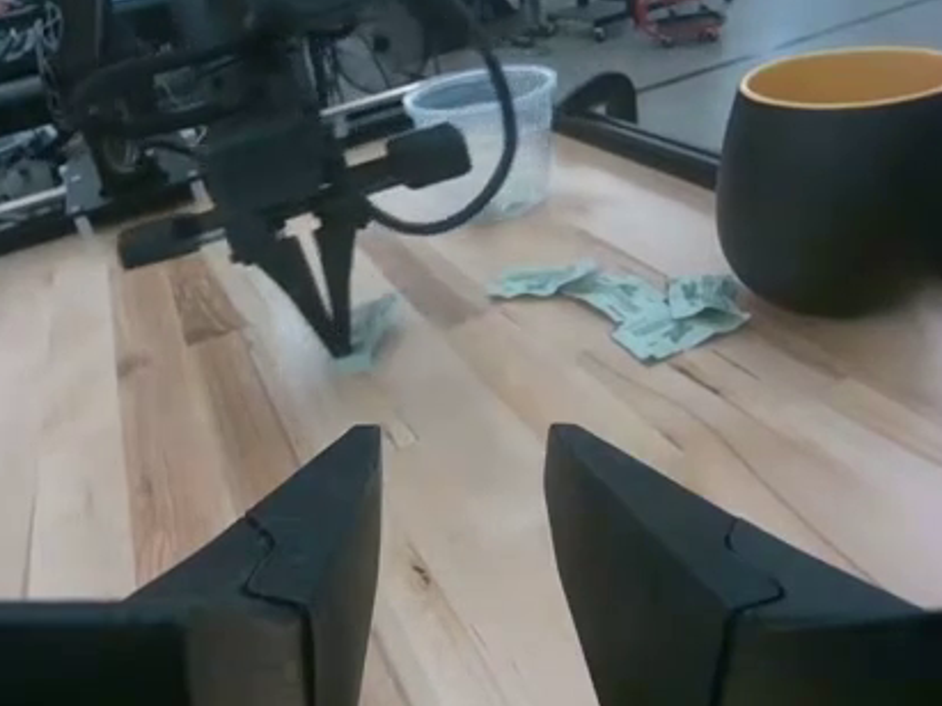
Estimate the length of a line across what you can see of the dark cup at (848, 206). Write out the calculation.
Real size ≈ 12.7 cm
Opposite edges: (848, 51), (848, 315)
Size in pixels = 315 − 51 = 264 px
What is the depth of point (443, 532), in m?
0.289
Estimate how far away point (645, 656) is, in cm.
7.4
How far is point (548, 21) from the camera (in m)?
3.943
